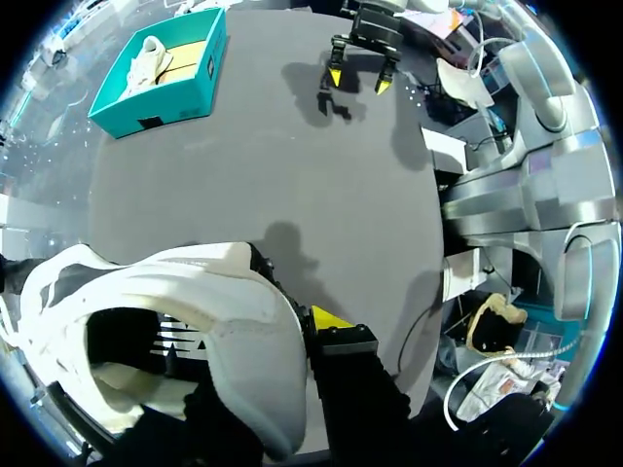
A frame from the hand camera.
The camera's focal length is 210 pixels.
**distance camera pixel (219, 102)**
0.401 m

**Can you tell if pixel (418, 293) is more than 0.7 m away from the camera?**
nope

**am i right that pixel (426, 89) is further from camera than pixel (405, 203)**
yep

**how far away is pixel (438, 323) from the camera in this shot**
0.486 m

